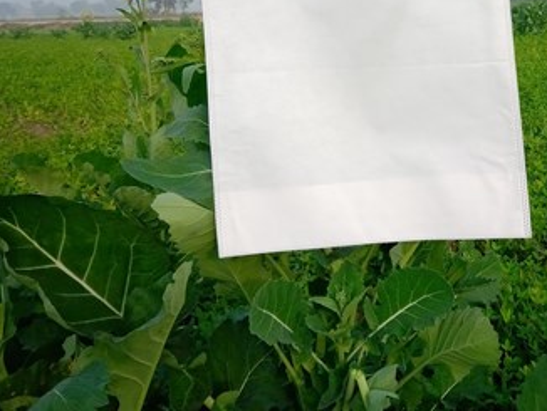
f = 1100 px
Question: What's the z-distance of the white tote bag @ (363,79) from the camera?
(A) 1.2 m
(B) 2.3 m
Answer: A

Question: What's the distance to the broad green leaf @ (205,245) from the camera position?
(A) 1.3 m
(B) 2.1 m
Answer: A

